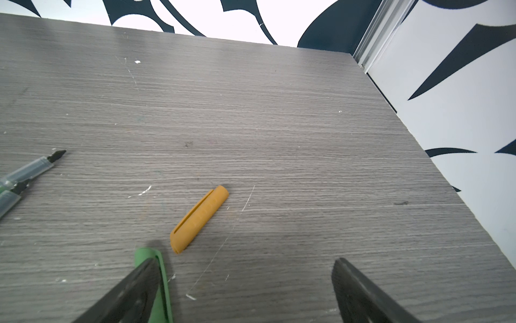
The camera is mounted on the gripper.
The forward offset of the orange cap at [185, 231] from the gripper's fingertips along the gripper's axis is 3.8 cm.
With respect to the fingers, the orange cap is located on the left.
